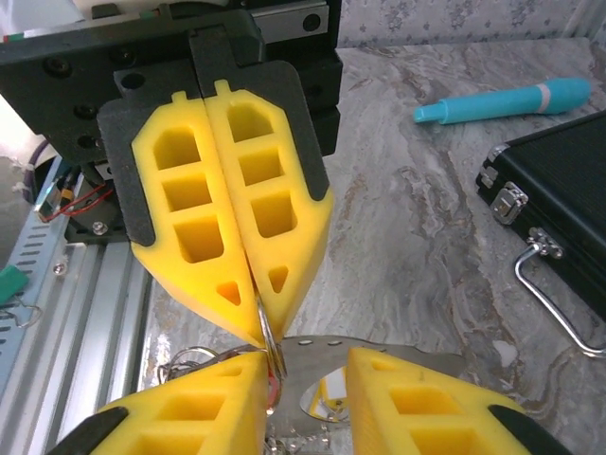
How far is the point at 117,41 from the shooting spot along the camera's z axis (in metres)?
0.10

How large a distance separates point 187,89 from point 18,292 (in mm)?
332

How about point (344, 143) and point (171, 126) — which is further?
point (344, 143)

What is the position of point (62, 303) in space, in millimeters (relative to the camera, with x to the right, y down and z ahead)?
(-212, 67, 322)

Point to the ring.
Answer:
(270, 346)

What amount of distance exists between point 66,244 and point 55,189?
0.07 m

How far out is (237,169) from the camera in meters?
0.09

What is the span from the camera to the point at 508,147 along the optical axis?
1.182 ft

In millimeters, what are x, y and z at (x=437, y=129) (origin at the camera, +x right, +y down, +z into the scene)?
(175, -129, 484)

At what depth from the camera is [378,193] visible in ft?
1.34

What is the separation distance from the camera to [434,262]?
35.4cm

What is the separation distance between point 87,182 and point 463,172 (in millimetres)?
427

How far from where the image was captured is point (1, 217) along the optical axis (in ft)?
1.25

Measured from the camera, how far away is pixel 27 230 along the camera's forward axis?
37.1 cm

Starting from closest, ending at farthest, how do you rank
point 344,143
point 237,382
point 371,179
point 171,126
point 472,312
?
point 237,382, point 171,126, point 472,312, point 371,179, point 344,143

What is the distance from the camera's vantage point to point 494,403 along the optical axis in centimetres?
6.4

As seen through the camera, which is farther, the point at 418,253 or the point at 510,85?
the point at 510,85

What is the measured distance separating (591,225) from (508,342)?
0.12 m
